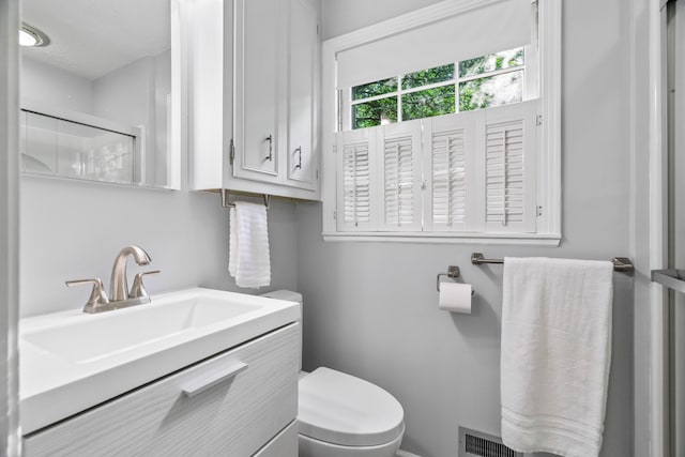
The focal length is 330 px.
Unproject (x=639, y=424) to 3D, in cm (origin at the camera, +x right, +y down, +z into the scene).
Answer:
(101, 67, 112)

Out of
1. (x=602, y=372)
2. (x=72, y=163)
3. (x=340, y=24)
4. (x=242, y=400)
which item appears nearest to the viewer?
(x=242, y=400)

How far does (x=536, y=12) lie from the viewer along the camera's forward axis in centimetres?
133

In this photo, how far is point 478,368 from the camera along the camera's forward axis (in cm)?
140

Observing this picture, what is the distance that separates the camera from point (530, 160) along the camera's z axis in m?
1.31

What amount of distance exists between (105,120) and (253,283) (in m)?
0.76

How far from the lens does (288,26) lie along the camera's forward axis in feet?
4.95

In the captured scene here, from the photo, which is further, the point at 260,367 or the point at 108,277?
the point at 108,277

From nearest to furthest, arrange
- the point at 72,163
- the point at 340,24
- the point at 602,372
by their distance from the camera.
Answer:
the point at 72,163 → the point at 602,372 → the point at 340,24

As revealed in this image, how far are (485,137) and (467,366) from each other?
98 centimetres

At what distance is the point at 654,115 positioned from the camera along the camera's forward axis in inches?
40.8

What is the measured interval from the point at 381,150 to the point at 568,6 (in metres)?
0.89

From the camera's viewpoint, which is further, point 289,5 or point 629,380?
point 289,5

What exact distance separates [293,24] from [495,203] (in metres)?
1.23

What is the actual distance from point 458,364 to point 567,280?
1.86 feet

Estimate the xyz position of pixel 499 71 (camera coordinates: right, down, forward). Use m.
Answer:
(0.69, -0.69, 1.45)

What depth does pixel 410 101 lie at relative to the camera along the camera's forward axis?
164 centimetres

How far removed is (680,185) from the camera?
3.04 feet

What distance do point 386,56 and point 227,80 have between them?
2.75 feet

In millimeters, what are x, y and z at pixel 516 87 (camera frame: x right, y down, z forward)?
(745, -605, 1416)

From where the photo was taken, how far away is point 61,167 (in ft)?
3.05

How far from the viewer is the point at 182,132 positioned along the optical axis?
1.25 metres

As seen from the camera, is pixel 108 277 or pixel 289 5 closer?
pixel 108 277
